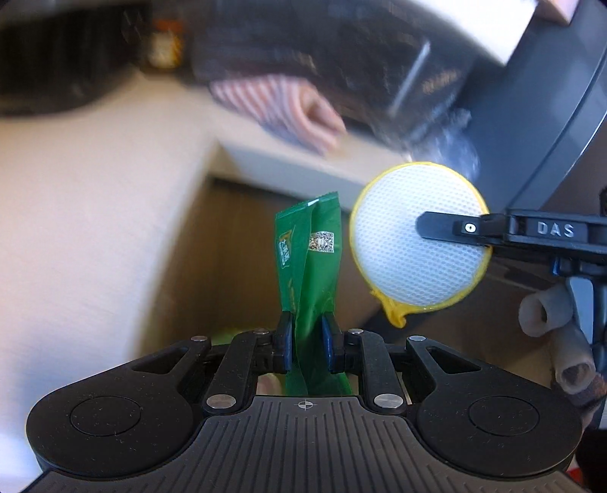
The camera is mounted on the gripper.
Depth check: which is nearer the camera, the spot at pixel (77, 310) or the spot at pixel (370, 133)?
the spot at pixel (77, 310)
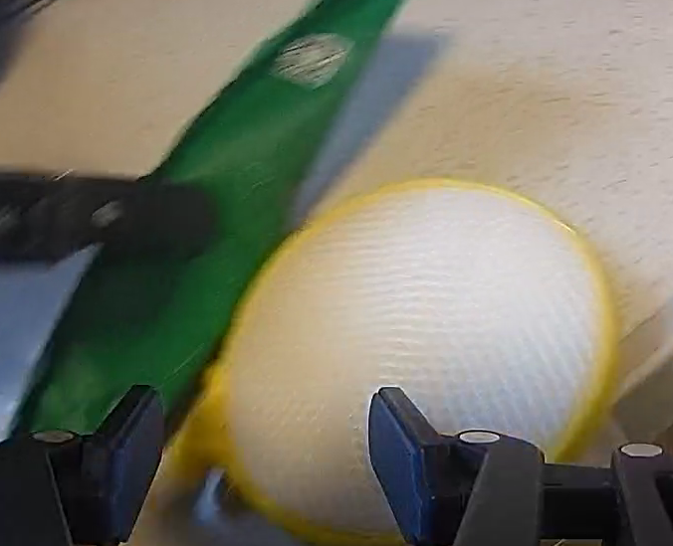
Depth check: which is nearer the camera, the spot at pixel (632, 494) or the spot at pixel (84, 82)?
the spot at pixel (632, 494)
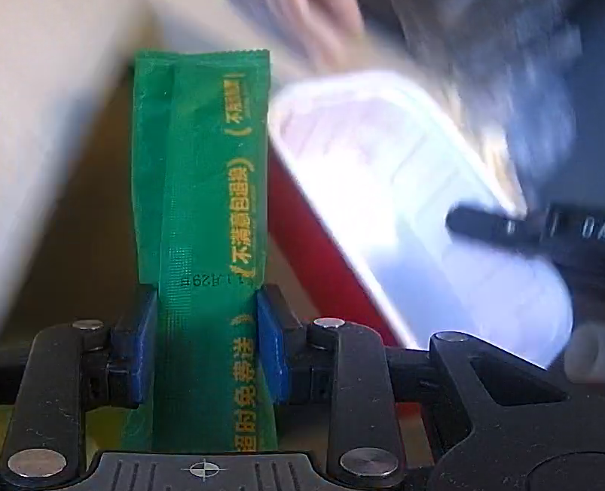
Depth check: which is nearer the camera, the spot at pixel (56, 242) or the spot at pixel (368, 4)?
the spot at pixel (56, 242)
